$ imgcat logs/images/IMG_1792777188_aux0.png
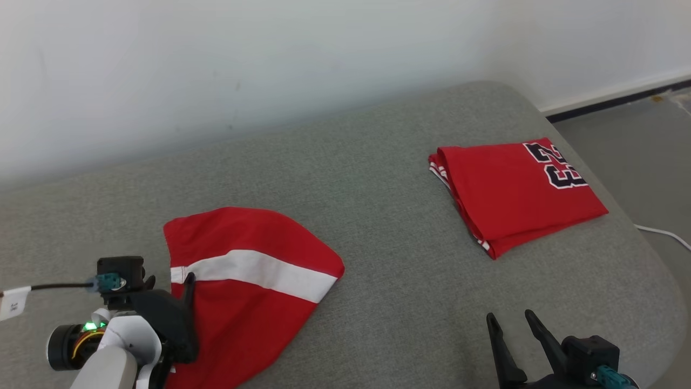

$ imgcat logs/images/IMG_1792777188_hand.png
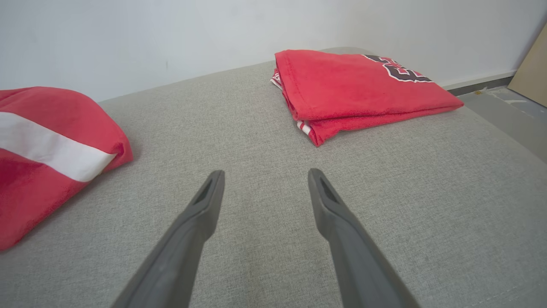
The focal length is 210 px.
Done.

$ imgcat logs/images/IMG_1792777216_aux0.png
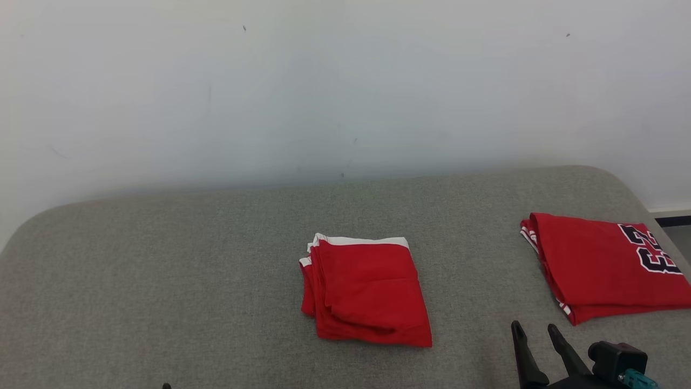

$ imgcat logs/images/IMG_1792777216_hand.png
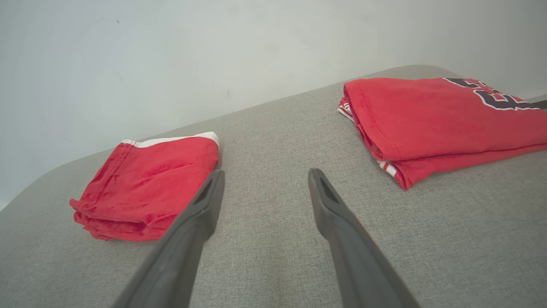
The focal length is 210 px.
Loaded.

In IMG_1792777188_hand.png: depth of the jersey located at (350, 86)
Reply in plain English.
Looking through the camera, the jersey located at (350, 86) is about 26.0 centimeters away.
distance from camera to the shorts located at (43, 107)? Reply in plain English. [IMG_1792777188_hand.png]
From the lens, the shorts located at (43, 107) are about 23.0 centimeters away.
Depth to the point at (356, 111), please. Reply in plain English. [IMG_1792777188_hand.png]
The point at (356, 111) has a depth from the camera of 23.5 centimeters.
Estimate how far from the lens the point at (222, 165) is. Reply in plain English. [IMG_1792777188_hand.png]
The distance from the camera to the point at (222, 165) is 23.1 centimeters.
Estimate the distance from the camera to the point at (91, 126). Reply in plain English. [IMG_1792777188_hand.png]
The z-distance from the camera to the point at (91, 126) is 23.4 centimeters.
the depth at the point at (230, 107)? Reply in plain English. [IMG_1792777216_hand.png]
Measured from the camera, the point at (230, 107) is 64.0 centimeters away.
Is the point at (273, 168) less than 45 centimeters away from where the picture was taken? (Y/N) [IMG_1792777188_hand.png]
Y
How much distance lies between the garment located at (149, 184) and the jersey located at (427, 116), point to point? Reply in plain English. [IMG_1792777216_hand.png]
The distance of the garment located at (149, 184) from the jersey located at (427, 116) is about 33.3 centimeters.
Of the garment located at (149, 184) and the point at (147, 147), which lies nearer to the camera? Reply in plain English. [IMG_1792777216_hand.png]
Depth-wise, of the garment located at (149, 184) and the point at (147, 147), the nearer is the garment located at (149, 184).
